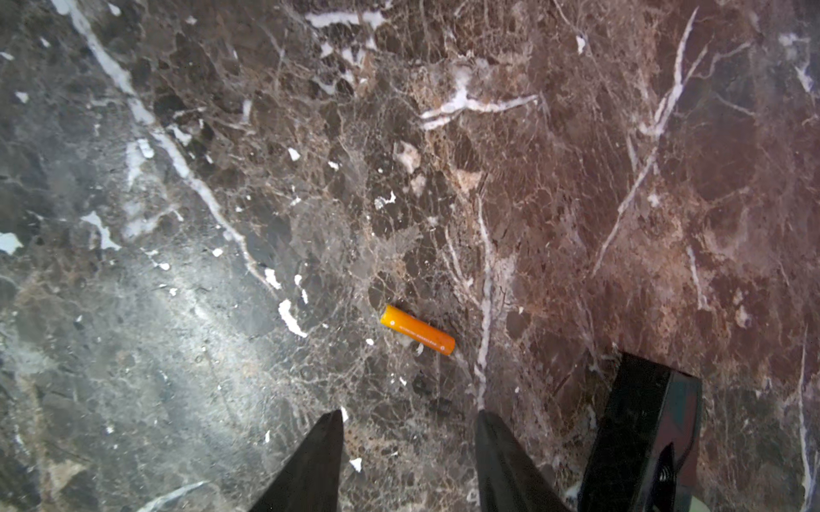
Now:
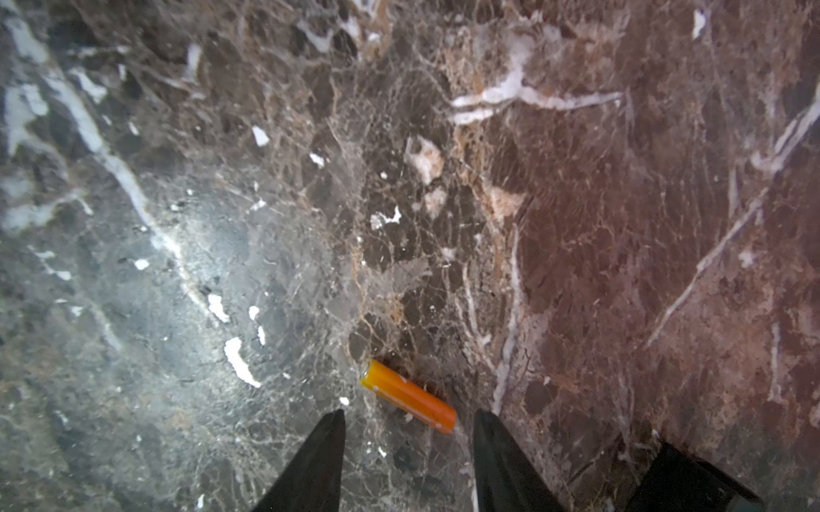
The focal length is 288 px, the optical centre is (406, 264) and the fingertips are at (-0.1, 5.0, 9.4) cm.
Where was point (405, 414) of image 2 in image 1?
[417, 348]
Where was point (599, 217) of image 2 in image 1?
[538, 182]
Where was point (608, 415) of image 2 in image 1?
[574, 334]
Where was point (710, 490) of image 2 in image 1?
[657, 376]
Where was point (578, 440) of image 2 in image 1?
[554, 357]
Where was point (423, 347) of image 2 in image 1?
[424, 293]
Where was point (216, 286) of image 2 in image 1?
[270, 262]
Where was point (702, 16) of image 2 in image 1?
[582, 39]
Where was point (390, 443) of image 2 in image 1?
[408, 373]
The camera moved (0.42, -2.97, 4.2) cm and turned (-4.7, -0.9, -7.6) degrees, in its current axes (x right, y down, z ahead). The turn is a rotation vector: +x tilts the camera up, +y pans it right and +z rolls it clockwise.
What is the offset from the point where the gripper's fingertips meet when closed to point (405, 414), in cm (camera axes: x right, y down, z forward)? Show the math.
Same point in image 1: (417, 348)
Lens distortion: small
Corrected for the turn = (417, 348) rotated by (4.7, 0.9, 7.6) degrees = (412, 324)
Shift in y = 324 − 414 = -90 px
Pixels from centre = 324 − 264 = 60 px
Depth = (focal length × move down − pixels from centre × move ahead) ÷ shift = (288 × (-2.97) − 60 × 4.2) ÷ (-90) = (-855.36 − 252) ÷ (-90) = -1107.36 ÷ (-90) = 12.3 cm
Right of the camera ≈ 0.0 cm
Down from the camera ≈ 6.0 cm
From the fingertips = (right, down, depth) − fingertips = (0.0, 6.0, 12.3) − (-0.1, 5.0, 9.4) = (0.1, 1.0, 2.9) cm
If I closed now, would that point be between the fingertips? no
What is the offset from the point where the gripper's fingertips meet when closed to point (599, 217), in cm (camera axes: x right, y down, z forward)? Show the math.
Same point in image 1: (538, 182)
Lens distortion: small, but non-square pixels can throw off triangulation
Depth ≈ 12.4 cm
Right of the camera = (x − centre x) × depth ÷ focal length = (599 − 406) × 12.4 ÷ 288 = 8.3 cm
Down from the camera = (y − centre y) × depth ÷ focal length = (217 − 264) × 12.4 ÷ 288 = -2.0 cm
From the fingertips = (right, down, depth) − fingertips = (8.3, -2.0, 12.4) − (-0.1, 5.0, 9.4) = (8.4, -7.0, 3.0) cm
If I closed now, would that point be between the fingertips? no
